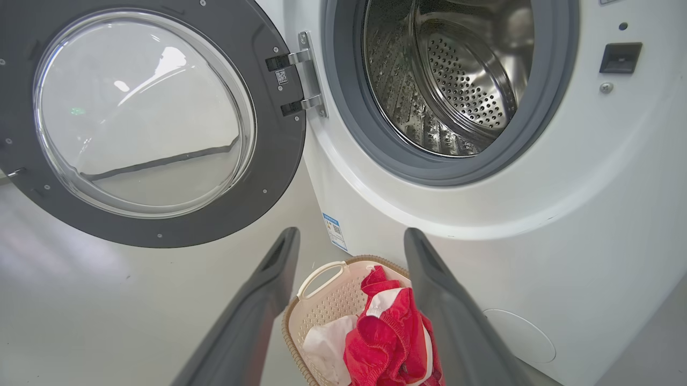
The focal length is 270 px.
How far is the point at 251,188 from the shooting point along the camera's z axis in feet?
1.68

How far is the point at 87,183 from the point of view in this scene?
0.37 metres

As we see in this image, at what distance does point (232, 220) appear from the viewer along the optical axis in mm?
529

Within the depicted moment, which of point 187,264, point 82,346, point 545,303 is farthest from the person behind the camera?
point 187,264

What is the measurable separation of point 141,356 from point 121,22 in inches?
28.24

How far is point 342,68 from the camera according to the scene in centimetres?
43.8

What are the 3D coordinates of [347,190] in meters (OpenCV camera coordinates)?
(0.010, -0.050, 0.558)

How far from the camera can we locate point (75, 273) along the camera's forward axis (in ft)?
3.37

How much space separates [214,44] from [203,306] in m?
0.66

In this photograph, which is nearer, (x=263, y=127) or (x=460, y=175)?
(x=460, y=175)

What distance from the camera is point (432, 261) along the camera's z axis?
0.08 m

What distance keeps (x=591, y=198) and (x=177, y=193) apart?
0.56 metres

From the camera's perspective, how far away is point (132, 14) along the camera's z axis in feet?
1.09

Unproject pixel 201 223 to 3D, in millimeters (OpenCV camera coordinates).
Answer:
(-273, 18, 506)

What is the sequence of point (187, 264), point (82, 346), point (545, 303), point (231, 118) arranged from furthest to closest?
point (187, 264)
point (82, 346)
point (231, 118)
point (545, 303)

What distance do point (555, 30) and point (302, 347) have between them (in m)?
0.52

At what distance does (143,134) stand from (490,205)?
497 millimetres

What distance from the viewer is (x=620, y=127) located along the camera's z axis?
21.1 cm

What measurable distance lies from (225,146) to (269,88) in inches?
4.87

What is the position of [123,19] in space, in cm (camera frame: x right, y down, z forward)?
(-28.5, -25.5, 32.7)

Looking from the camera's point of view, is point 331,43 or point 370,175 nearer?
point 331,43

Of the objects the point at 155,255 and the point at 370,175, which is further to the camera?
the point at 155,255

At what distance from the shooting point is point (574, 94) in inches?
8.96
